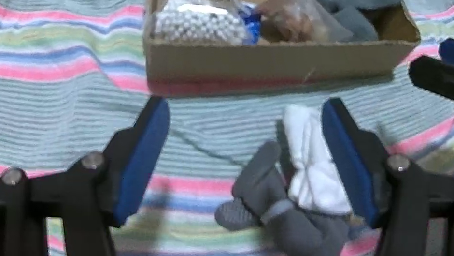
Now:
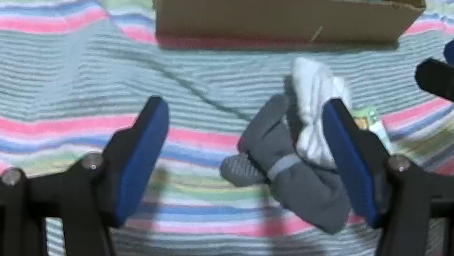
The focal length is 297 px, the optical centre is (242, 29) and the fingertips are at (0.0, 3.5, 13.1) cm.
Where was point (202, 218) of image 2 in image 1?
out of view
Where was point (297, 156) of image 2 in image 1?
[290, 201]
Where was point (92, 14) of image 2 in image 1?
[83, 64]
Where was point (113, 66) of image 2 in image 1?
[106, 118]
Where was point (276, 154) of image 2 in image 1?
[269, 200]
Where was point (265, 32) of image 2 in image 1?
[256, 77]
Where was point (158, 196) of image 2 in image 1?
[155, 245]
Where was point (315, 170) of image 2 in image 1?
[306, 214]
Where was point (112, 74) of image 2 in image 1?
[105, 127]
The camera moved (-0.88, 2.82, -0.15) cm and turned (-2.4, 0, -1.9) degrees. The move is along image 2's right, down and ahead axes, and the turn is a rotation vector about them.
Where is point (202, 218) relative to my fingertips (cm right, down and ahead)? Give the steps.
In image 1: out of view, so can't triangulate
Depth ≈ 14.9 cm
Right of the camera ≈ -2.4 cm
Down from the camera ≈ 11.1 cm
Offset = (right, down, depth) − fingertips = (-2.4, 11.1, 14.9) − (0.0, 3.5, 13.1) = (-2.4, 7.6, 1.8) cm
Between the fingers? no
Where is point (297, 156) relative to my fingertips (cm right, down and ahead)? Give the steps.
In image 1: (290, 201)
Lens distortion: too large to triangulate
Depth ≈ 18.8 cm
Right of the camera ≈ 3.7 cm
Down from the camera ≈ 8.7 cm
Offset = (right, down, depth) − fingertips = (3.7, 8.7, 18.8) − (0.0, 3.5, 13.1) = (3.7, 5.2, 5.7) cm
Between the fingers? no
